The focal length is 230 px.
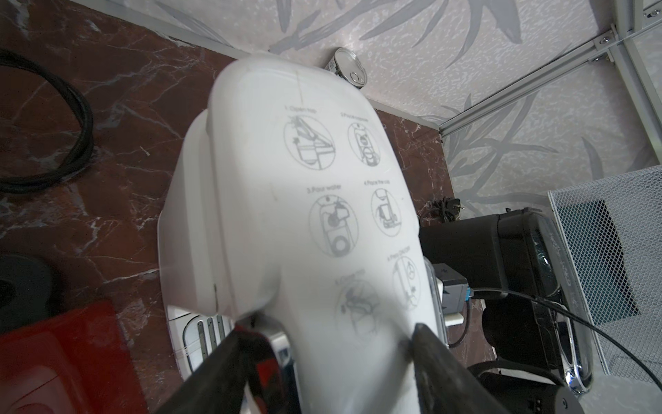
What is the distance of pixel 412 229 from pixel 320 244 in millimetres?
55

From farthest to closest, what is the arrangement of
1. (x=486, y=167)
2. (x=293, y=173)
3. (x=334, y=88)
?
(x=486, y=167), (x=334, y=88), (x=293, y=173)

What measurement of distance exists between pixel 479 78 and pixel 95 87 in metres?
0.732

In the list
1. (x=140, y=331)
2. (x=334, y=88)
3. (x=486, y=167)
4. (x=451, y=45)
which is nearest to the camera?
(x=334, y=88)

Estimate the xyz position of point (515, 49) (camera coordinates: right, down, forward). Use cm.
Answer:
(41.2, -32.4, 51.1)

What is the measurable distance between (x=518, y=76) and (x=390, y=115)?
35.7cm

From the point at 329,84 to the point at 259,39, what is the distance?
34.6cm

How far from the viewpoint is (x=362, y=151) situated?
11.2cm

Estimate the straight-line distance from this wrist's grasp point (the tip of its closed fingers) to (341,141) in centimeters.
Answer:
7.9

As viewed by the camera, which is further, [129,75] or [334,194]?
[129,75]

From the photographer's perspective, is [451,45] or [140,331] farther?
[451,45]

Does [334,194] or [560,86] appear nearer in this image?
[334,194]

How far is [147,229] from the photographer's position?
24.7cm

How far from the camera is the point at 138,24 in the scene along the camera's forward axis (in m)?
0.290

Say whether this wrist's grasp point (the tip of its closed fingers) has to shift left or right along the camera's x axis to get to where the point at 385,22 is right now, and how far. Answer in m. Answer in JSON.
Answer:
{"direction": "right", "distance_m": 0.095}

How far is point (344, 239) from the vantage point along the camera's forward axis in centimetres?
8.5

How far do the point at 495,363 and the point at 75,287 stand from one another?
0.405 m

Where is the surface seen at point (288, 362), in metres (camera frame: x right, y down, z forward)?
(-0.012, 0.043, 0.067)

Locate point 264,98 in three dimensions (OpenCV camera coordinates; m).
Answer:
(-0.026, -0.040, 0.092)

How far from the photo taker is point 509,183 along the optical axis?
2.147 ft

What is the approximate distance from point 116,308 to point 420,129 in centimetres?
69.7

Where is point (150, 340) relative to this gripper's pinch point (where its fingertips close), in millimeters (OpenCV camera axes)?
(-176, 74, 133)

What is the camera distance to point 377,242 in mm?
94

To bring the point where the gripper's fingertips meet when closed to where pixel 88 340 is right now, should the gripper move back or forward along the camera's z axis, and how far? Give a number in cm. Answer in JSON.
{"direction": "forward", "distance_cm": 10.0}

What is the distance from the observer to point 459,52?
0.491m

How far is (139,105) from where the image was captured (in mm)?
270

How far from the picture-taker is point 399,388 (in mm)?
79
